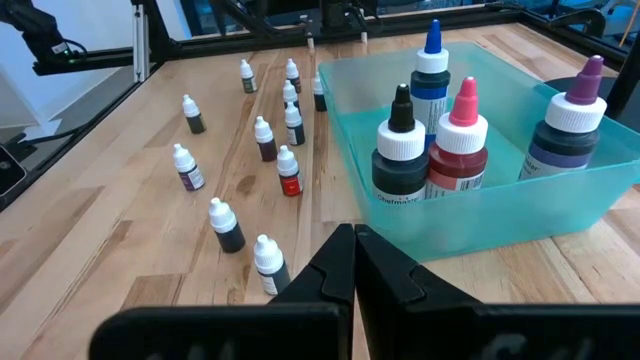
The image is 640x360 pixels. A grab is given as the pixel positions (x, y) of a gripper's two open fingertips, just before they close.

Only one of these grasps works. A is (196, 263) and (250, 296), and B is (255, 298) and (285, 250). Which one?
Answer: B

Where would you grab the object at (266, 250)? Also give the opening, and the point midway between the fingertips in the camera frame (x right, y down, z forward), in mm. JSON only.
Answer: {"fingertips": [[244, 286], [302, 263]], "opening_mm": 40, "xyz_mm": [-34, 62, 217]}

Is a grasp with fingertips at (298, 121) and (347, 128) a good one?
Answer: No

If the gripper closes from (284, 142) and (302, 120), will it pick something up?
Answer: Yes

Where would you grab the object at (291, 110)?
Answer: [[278, 134], [312, 128]]

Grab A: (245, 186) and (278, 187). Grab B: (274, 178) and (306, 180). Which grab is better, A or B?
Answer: B

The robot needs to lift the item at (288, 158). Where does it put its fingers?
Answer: [[268, 183], [312, 174]]

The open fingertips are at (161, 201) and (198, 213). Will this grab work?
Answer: No

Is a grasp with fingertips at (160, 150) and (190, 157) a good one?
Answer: No

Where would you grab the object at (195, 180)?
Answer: [[169, 183], [210, 167]]

